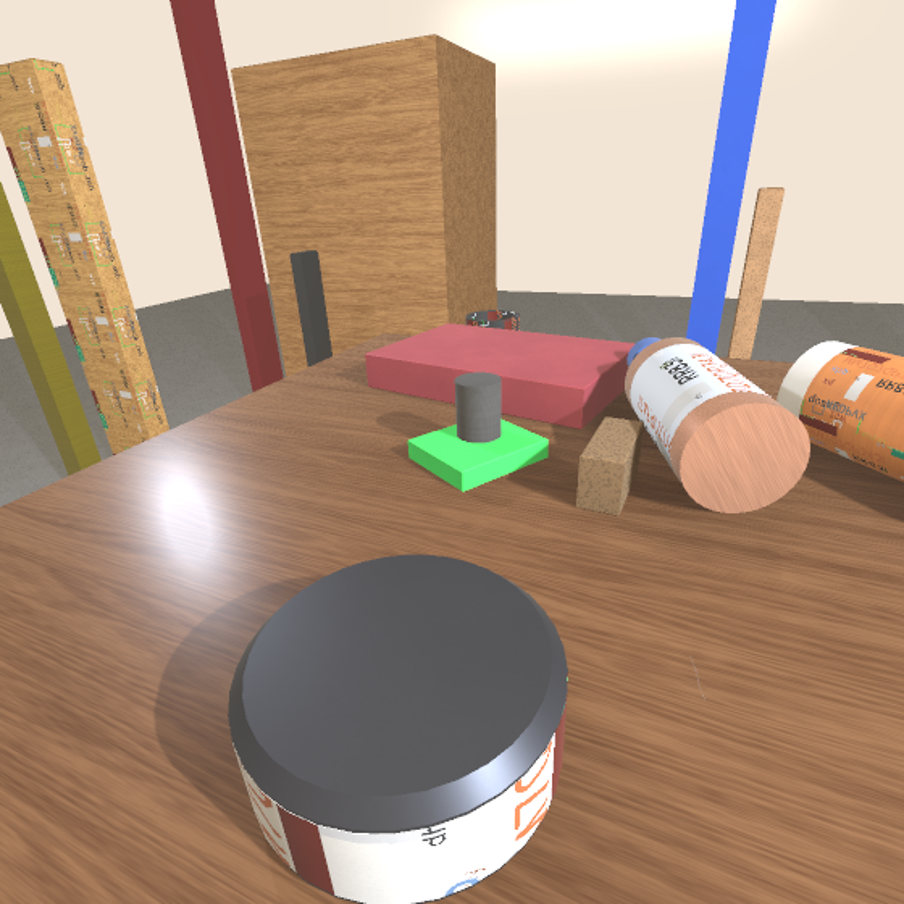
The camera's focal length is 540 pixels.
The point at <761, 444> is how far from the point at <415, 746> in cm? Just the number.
20
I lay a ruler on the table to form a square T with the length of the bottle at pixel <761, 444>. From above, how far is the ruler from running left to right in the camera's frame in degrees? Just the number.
5
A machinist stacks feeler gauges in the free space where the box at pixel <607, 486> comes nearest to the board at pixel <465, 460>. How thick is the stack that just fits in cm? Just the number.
3
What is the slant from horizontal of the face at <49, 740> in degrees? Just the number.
0
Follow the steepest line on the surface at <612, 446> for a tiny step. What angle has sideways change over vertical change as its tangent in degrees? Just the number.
90
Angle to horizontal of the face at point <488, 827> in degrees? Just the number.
90
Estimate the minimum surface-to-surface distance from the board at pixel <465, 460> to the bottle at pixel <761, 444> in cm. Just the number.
5
